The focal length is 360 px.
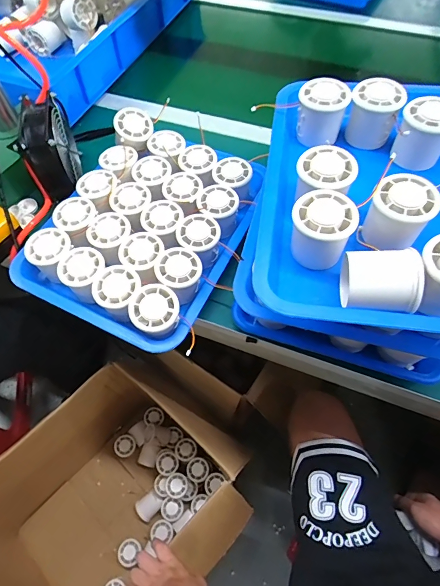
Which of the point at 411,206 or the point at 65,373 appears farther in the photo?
the point at 65,373

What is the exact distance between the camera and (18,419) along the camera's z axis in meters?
1.020

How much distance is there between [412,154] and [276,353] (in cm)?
28.1

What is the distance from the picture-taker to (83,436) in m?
0.949

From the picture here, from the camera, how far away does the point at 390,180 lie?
33.5cm

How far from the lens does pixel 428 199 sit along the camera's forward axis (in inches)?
12.66

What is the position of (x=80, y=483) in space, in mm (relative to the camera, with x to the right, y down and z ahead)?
(-386, 529, 1001)

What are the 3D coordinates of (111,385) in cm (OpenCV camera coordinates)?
(-25.7, 21.8, 85.1)

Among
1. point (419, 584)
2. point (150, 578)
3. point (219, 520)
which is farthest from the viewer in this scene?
point (219, 520)

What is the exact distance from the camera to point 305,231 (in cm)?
31.5

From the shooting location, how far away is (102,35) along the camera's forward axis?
0.668 m

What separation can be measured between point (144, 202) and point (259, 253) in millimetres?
225

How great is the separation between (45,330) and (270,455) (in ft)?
2.352

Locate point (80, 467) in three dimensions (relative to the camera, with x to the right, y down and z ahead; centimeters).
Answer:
(-39.3, 49.4, 101.9)

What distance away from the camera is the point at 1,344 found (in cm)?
70.2

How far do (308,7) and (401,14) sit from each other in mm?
253

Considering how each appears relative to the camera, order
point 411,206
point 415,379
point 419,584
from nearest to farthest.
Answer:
point 411,206 < point 415,379 < point 419,584

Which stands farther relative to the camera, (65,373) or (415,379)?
(65,373)

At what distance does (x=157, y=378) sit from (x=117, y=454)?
312 mm

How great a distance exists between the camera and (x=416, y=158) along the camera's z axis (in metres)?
0.405

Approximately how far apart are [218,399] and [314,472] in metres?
0.281

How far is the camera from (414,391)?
1.377 feet

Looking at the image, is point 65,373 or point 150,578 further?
point 65,373
